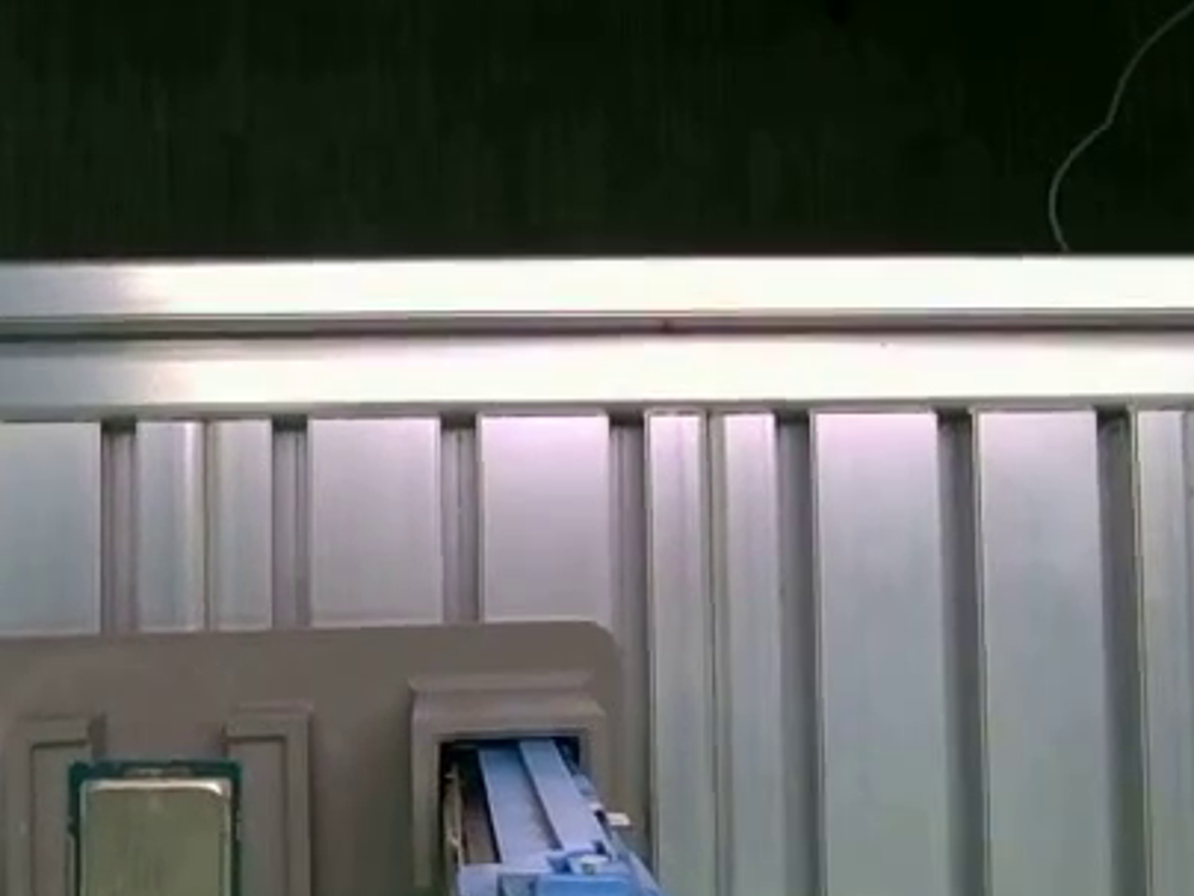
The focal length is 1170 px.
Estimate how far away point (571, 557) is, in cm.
27.3
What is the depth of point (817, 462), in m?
0.28
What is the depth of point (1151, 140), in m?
1.13
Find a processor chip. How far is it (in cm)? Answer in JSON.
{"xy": [152, 823], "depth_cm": 24.5}
